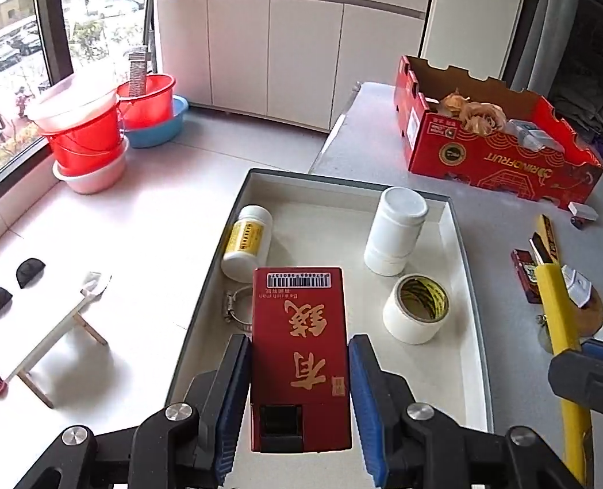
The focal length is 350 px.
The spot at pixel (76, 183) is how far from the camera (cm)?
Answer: 112
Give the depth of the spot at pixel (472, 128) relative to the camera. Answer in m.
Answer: 0.43
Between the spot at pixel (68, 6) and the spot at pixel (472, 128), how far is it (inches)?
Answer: 59
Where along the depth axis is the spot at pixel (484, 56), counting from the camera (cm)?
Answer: 86
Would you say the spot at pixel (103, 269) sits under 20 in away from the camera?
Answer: No
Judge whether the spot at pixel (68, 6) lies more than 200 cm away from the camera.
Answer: No
